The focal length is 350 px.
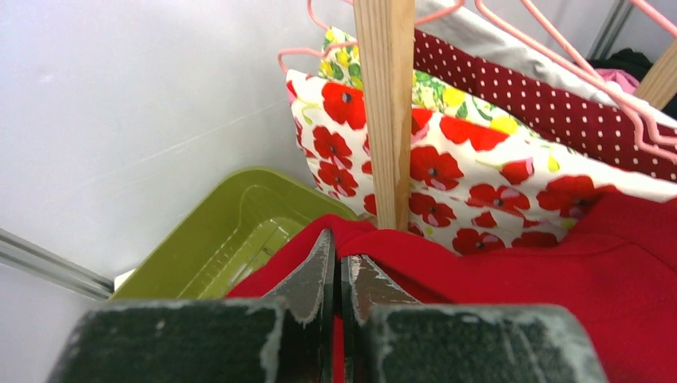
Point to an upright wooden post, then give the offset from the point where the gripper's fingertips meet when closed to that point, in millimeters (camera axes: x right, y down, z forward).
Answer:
[387,112], offset (34, -79, 108)

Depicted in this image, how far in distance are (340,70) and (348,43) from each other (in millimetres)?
33

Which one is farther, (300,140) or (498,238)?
(300,140)

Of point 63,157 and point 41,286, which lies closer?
point 63,157

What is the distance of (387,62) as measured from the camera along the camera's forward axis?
0.732 ft

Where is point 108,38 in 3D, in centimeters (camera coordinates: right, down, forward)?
(-27.2, -17.8, 39.5)

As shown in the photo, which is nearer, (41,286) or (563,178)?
(563,178)

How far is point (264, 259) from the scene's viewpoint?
2.097ft

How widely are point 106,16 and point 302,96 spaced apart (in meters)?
0.24

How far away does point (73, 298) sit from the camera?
62.5cm

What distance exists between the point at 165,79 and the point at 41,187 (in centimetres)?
24.5

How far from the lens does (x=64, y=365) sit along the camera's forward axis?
31 millimetres

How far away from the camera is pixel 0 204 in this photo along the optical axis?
0.48 m

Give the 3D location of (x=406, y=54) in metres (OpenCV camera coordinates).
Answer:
(0.039, -0.087, 0.216)

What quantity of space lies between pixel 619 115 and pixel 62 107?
60.1 cm

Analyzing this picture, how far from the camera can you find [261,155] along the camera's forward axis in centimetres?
62.6

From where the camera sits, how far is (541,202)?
0.937 feet

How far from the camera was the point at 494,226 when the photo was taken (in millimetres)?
339
